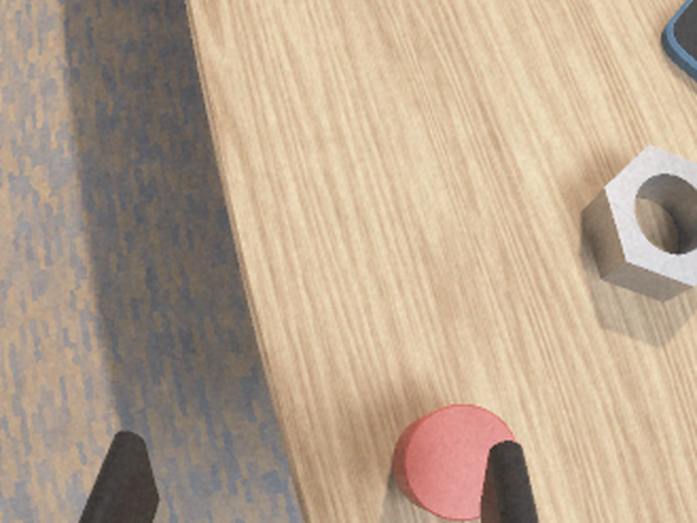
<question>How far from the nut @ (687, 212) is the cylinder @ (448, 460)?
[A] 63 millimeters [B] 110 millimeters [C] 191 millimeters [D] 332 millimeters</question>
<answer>[B]</answer>
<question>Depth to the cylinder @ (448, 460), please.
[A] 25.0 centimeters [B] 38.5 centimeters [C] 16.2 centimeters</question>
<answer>[C]</answer>
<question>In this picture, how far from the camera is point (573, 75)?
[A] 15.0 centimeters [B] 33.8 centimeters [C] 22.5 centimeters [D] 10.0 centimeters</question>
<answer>[C]</answer>
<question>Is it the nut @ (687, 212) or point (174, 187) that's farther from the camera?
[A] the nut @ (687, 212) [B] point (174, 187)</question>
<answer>[B]</answer>
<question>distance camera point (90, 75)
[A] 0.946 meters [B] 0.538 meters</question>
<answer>[A]</answer>
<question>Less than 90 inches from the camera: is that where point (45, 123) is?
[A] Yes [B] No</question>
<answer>[A]</answer>
